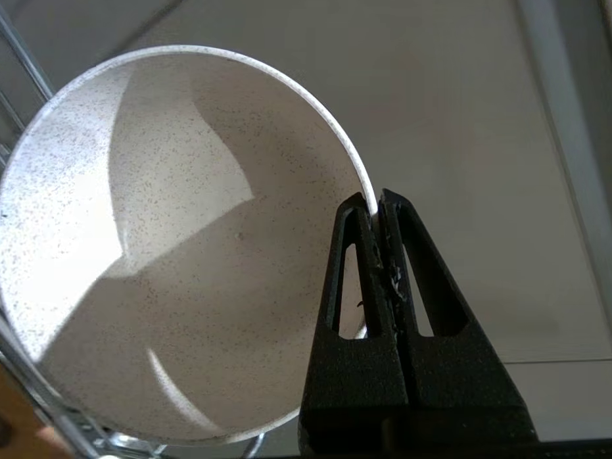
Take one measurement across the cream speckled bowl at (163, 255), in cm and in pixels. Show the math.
True size ≈ 12.9 cm
Edges: (102, 420), (238, 54)
Size in pixels = √((238 − 102)² + (420 − 54)²) = 390 px
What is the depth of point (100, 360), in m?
0.157
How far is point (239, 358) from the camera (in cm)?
16.9
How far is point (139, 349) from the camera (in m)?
0.168
